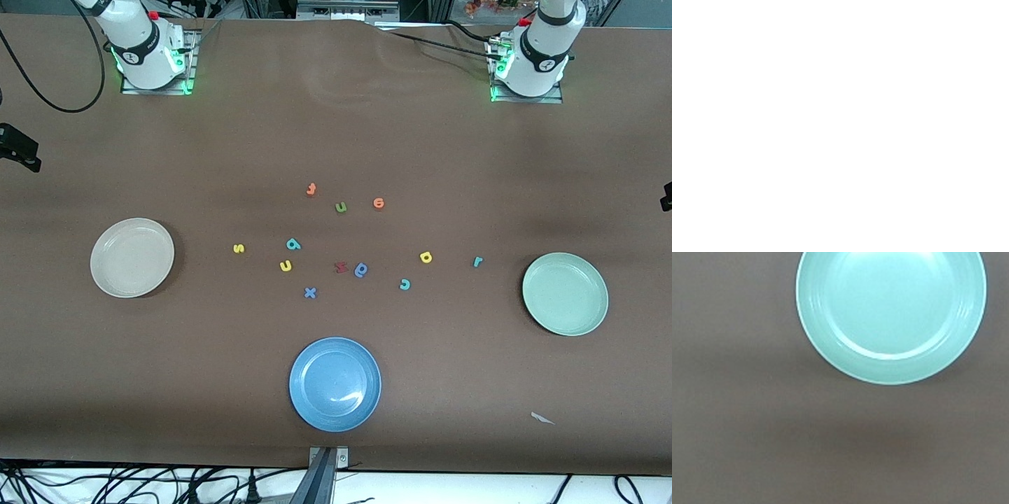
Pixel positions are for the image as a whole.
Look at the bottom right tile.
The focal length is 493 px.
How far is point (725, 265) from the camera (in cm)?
53.0
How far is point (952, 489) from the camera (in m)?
0.564
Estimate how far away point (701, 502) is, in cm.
56.8
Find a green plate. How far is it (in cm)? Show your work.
Location: (890, 292)
Endpoints: (795, 289), (986, 289)
Apparent size = 986 − 795 = 191 px
Real size ≈ 19.9 cm
Distance = focal length × real size ÷ apparent size = 493 × 19.9 ÷ 191 = 51.4 cm
